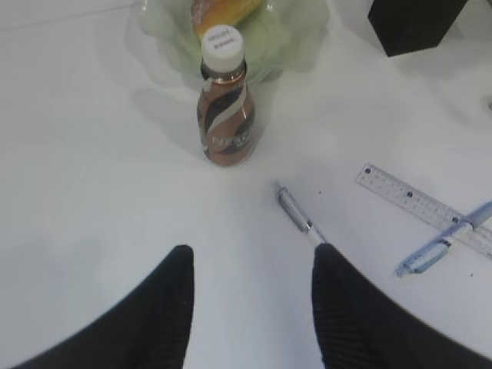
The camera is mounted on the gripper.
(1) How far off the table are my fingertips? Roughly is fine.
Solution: ~26 cm
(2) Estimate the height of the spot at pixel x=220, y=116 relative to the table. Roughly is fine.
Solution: ~10 cm
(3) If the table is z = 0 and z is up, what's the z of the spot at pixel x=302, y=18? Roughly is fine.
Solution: ~3 cm
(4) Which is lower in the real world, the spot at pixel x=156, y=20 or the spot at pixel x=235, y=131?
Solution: the spot at pixel x=156, y=20
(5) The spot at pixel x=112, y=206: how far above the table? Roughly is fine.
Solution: ~0 cm
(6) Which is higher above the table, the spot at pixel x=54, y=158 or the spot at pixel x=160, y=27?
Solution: the spot at pixel x=160, y=27
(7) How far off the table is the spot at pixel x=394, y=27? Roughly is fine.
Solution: ~4 cm
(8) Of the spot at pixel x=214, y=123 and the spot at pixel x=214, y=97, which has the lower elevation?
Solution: the spot at pixel x=214, y=123
